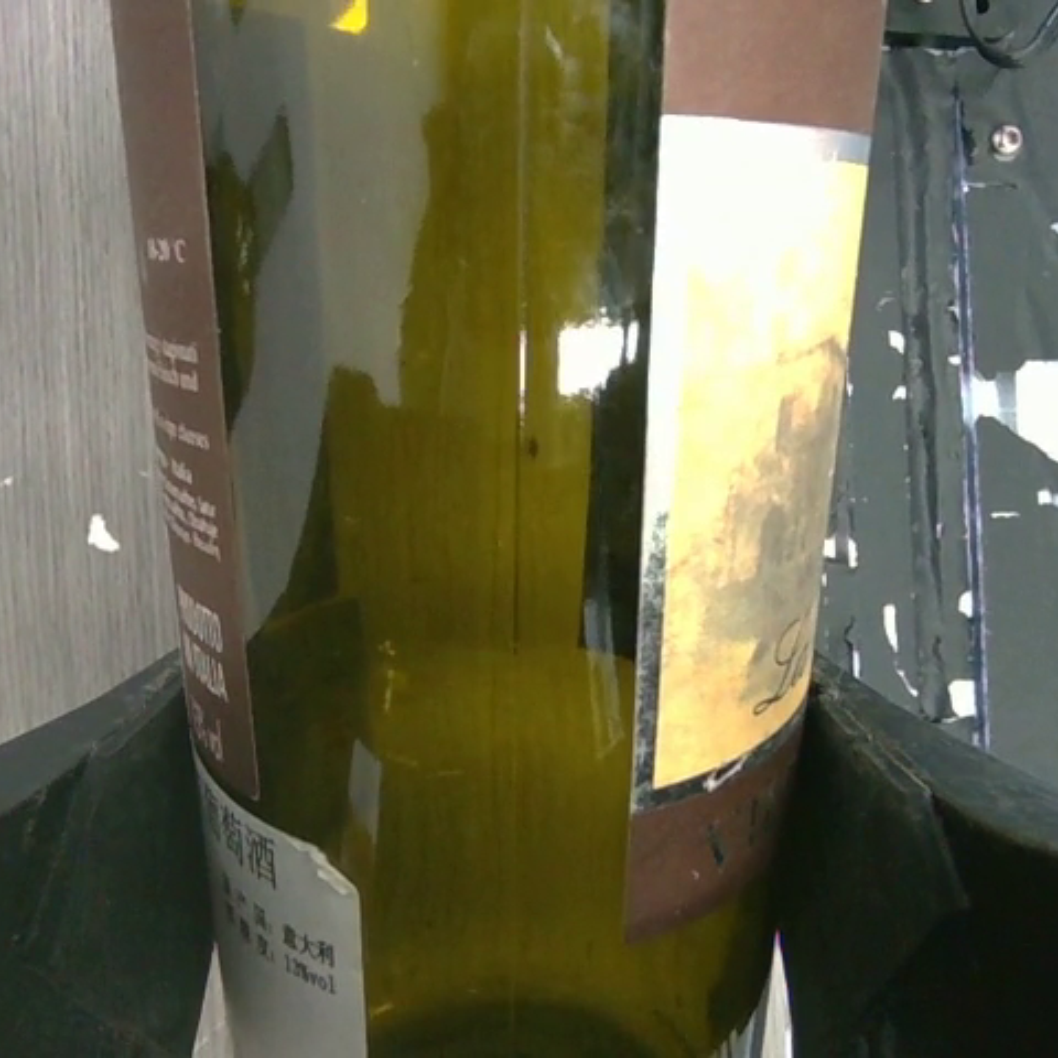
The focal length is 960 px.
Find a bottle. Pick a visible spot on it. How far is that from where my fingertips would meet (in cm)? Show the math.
Where the fingertips would meet: at (495, 649), depth ≈ 14.9 cm
Bottle: at (501, 270), depth ≈ 6.9 cm
Ahead = object depth - fingertip depth = 6.9 - 14.9 = -8.0 cm
Right of the fingertips ≈ 0.2 cm
Down from the fingertips ≈ -3.7 cm
Straight-line distance = sqrt(ahead^2 + right^2 + down^2) = sqrt((-8.0)^2 + 0.2^2 + (-3.7)^2) = 8.8 cm
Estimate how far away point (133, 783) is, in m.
0.099
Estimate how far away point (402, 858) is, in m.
0.085
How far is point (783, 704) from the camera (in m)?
0.096
